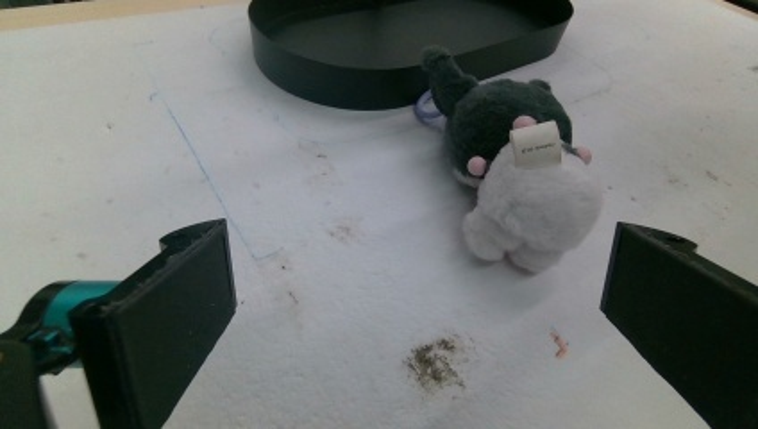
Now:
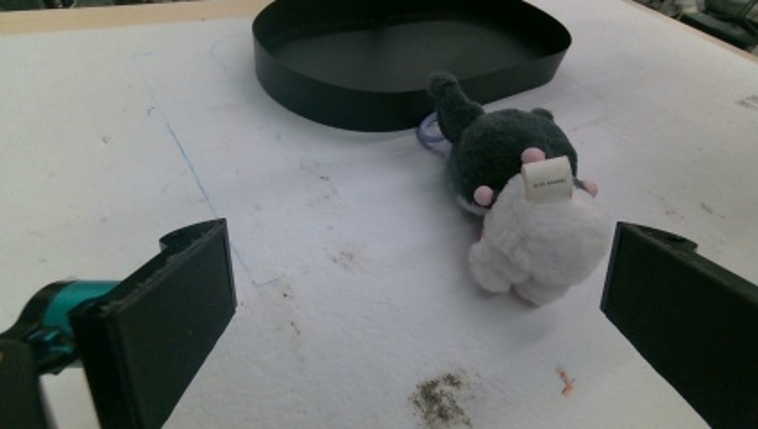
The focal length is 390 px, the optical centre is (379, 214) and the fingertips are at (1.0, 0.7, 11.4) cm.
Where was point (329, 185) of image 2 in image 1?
[327, 162]
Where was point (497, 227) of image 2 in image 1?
[489, 195]
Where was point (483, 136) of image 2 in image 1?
[476, 107]
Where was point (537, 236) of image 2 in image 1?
[526, 202]
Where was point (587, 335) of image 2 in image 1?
[582, 300]
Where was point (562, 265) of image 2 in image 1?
[552, 229]
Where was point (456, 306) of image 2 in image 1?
[452, 275]
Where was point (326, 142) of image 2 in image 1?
[324, 121]
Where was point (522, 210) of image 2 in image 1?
[512, 176]
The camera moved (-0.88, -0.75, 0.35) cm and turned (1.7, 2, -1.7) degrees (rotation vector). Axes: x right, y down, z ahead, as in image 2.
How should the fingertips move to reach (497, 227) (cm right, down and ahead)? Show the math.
Same point in image 1: (489, 195)
Lens distortion: small
Without the rotation = (489, 195) rotated by (-1.7, -2, 1.7) degrees = (475, 210)
Disparity in x = 475 - 497 = -22 px
Pixels from centre = 475 - 379 = 96 px
Depth = (focal length * move right - pixels from centre * move ahead) / disparity = (390 * (-0.88) - 96 * 0.35) / (-22) = (-343.2 - 33.6) / (-22) = -376.8 / (-22) = 17.1 cm
Right of the camera = (x - centre x) * depth / focal length = (497 - 379) * 17.1 / 390 = 5.2 cm
Down from the camera = (y - centre y) * depth / focal length = (227 - 214) * 17.1 / 390 = 0.6 cm
Offset = (right, down, depth) - fingertips = (5.2, 0.6, 17.1) - (1.0, 0.7, 11.4) = (4.2, -0.1, 5.7) cm
Would closing now pinch that exact spot? no
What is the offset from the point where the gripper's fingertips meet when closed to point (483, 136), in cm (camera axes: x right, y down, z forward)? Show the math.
Same point in image 1: (476, 107)
Lens distortion: small
Without the rotation = (476, 107) rotated by (-1.7, -2, 1.7) degrees = (464, 123)
Disparity in x = 464 - 483 = -19 px
Pixels from centre = 464 - 379 = 85 px
Depth = (focal length * move right - pixels from centre * move ahead) / disparity = (390 * (-0.88) - 85 * 0.35) / (-19) = (-343.2 - 29.75) / (-19) = -372.95 / (-19) = 19.6 cm
Right of the camera = (x - centre x) * depth / focal length = (483 - 379) * 19.6 / 390 = 5.2 cm
Down from the camera = (y - centre y) * depth / focal length = (136 - 214) * 19.6 / 390 = -3.9 cm
Offset = (right, down, depth) - fingertips = (5.2, -3.9, 19.6) - (1.0, 0.7, 11.4) = (4.2, -4.6, 8.2) cm
Would closing now pinch that exact spot? no
